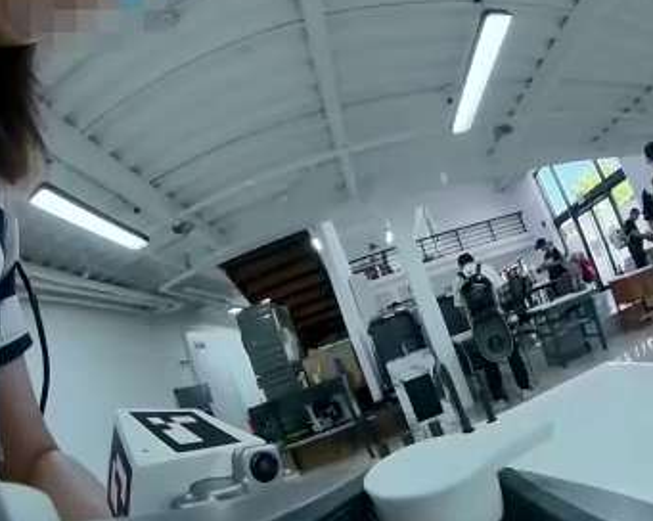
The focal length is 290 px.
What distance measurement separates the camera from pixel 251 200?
3.29 meters

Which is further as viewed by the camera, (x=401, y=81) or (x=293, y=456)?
(x=293, y=456)

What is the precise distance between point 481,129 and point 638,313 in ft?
9.95

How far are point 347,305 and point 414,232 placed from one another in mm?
1139

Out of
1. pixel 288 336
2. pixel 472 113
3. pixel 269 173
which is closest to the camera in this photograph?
pixel 472 113

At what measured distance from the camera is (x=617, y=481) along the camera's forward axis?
0.780 feet

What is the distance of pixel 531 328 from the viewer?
276.1cm

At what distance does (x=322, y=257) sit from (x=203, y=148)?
1822 mm

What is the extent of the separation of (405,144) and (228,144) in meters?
1.65

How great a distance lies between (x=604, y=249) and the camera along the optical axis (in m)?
3.21

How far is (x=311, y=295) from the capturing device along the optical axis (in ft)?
13.84

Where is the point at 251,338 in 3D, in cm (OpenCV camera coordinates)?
(-90.5, 87.0, 351.2)

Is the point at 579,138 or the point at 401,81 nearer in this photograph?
the point at 401,81

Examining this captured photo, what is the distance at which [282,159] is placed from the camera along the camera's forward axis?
2.81 m

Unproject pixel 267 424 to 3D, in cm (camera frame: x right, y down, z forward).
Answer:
(-71.5, 163.2, 285.0)

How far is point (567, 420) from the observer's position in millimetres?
536

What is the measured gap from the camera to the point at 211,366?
4.91 meters

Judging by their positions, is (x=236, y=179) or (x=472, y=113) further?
(x=236, y=179)

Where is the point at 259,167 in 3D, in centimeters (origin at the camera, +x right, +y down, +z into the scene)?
(-62.4, -84.0, 284.2)

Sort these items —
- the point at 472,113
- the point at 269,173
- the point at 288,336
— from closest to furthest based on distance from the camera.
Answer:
the point at 472,113 < the point at 269,173 < the point at 288,336

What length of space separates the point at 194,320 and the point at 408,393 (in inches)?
158.73

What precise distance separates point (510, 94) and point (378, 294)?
9.131 ft

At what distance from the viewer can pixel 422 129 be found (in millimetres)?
2604
